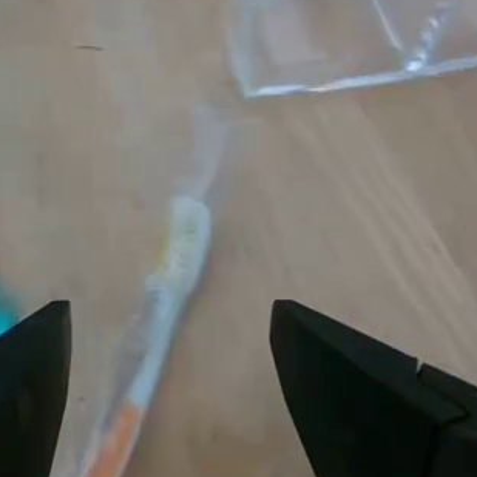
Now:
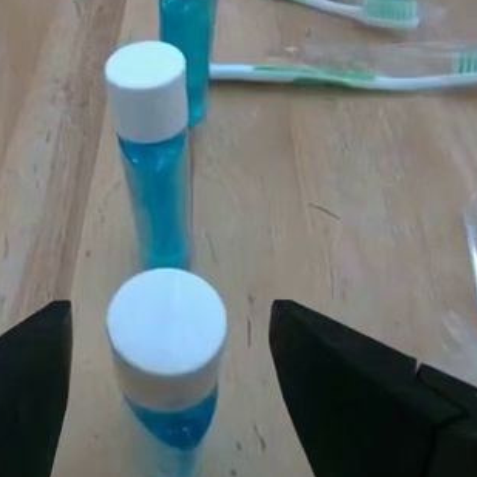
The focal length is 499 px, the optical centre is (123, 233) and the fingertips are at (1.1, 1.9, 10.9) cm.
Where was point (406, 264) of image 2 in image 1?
[174, 72]
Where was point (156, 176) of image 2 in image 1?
out of view
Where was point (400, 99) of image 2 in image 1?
out of view
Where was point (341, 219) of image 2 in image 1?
[106, 50]
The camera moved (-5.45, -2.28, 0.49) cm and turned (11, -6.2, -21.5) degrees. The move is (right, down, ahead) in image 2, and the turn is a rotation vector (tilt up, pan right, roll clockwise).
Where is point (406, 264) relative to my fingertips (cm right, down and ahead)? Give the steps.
Same point in image 1: (174, 72)
Lens distortion: small
Corrected for the turn = (174, 72) rotated by (-11, 6.2, 21.5) degrees = (263, 207)
Shift in x = 263 − 406 = -143 px
Pixels from centre = 263 − 123 = 140 px
Depth = (focal length × move right − pixels from centre × move ahead) ÷ shift = (499 × (-5.45) − 140 × 0.49) ÷ (-143) = (-2719.55 − 68.6) ÷ (-143) = -2788.15 ÷ (-143) = 19.5 cm
Right of the camera = (x − centre x) × depth ÷ focal length = (406 − 123) × 19.5 ÷ 499 = 11.1 cm
Down from the camera = (y − centre y) × depth ÷ focal length = (264 − 233) × 19.5 ÷ 499 = 1.2 cm
From the fingertips = (right, down, depth) − fingertips = (11.1, 1.2, 19.5) − (1.1, 1.9, 10.9) = (10.0, -0.7, 8.6) cm
Is that point where the fingertips would close? no
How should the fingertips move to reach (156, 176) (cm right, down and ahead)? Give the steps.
Same point in image 1: out of view, so can't triangulate
Estimated depth ≈ 15.5 cm
Right of the camera = (x − centre x) × depth ÷ focal length = (156 − 123) × 15.5 ÷ 499 = 1.0 cm
Down from the camera = (y − centre y) × depth ÷ focal length = (176 − 233) × 15.5 ÷ 499 = -1.8 cm
From the fingertips = (right, down, depth) − fingertips = (1.0, -1.8, 15.5) − (1.1, 1.9, 10.9) = (-0.1, -3.7, 4.6) cm
Is that point where the fingertips would close? no
